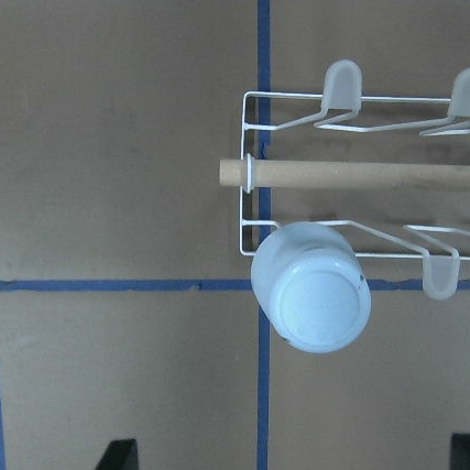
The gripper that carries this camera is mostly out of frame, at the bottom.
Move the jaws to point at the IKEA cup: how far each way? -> Right 2 cm and up 3 cm.
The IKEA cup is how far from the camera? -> 28 cm.
